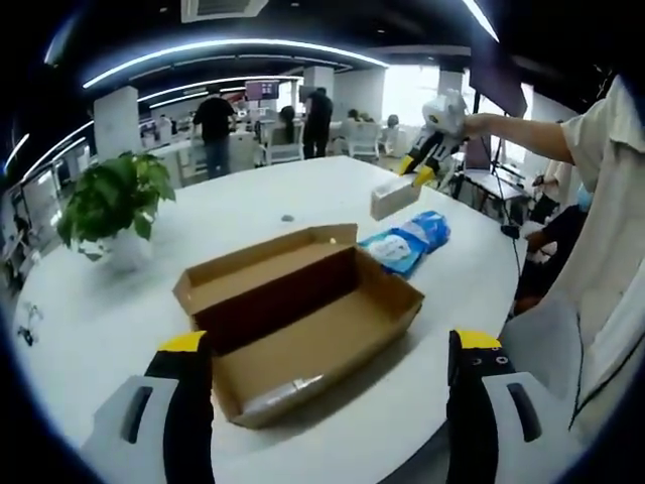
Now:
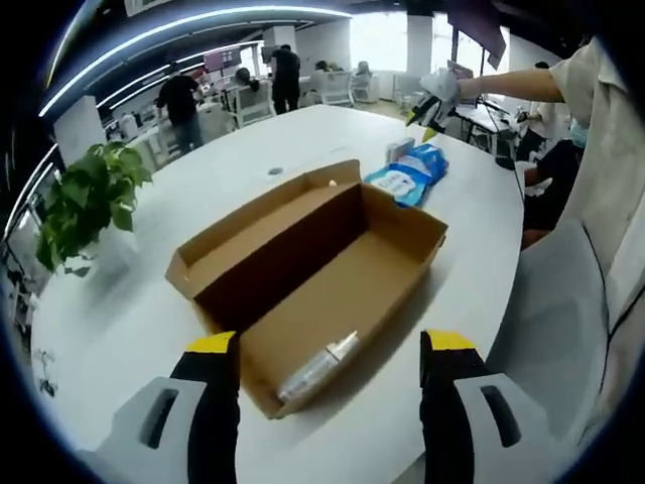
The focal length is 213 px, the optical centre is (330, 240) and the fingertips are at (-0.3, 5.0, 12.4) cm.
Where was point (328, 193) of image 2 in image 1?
[326, 250]
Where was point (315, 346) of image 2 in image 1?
[285, 378]
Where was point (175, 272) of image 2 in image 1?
[181, 289]
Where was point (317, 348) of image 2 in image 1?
[286, 380]
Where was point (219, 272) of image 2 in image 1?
[219, 299]
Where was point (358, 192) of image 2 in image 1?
[352, 253]
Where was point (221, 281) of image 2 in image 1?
[219, 307]
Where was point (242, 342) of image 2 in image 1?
[223, 362]
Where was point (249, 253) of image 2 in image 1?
[249, 288]
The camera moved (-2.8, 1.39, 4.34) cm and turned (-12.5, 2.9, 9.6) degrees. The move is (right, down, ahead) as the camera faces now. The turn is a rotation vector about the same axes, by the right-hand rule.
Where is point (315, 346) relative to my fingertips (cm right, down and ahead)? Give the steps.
In image 1: (285, 378)
Lens distortion: too large to triangulate
Estimated depth: about 24.1 cm
Right of the camera: about -1.9 cm
Down from the camera: about 13.1 cm
Offset = (right, down, depth) - fingertips = (-1.9, 13.1, 24.1) - (-0.3, 5.0, 12.4) = (-1.6, 8.1, 11.7) cm
Between the fingers? no
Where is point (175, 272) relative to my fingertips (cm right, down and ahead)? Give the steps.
In image 1: (181, 289)
Lens distortion: too large to triangulate
Estimated depth: about 22.0 cm
Right of the camera: about -20.0 cm
Down from the camera: about 4.2 cm
Offset = (right, down, depth) - fingertips = (-20.0, 4.2, 22.0) - (-0.3, 5.0, 12.4) = (-19.7, -0.8, 9.6) cm
Between the fingers? no
